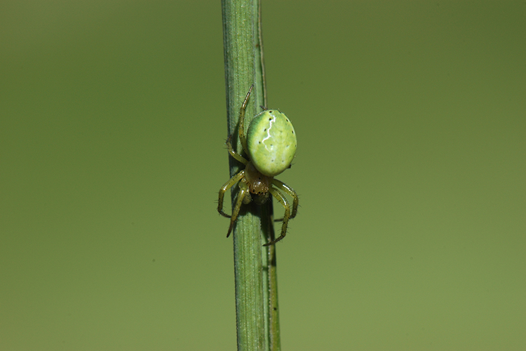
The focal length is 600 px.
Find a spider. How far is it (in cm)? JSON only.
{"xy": [263, 164], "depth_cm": 4.5}
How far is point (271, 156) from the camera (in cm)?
4.5
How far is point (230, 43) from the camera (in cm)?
3.7
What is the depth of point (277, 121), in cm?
4.5
